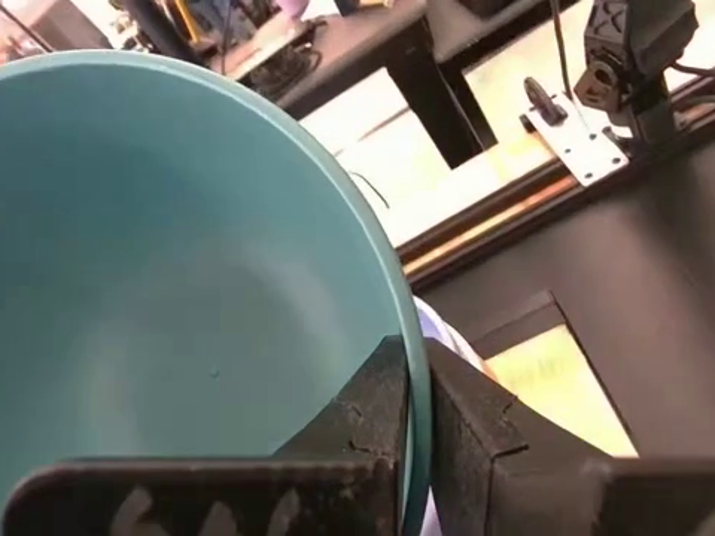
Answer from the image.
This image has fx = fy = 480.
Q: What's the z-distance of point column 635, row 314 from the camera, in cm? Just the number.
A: 40
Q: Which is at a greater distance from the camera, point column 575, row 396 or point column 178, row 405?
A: point column 575, row 396
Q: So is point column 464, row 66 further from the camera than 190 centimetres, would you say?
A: no
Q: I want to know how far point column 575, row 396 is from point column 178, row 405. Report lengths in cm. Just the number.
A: 20
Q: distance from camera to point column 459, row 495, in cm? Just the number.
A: 7
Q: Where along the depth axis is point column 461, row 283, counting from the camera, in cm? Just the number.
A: 54
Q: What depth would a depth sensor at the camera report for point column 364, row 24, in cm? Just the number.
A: 84
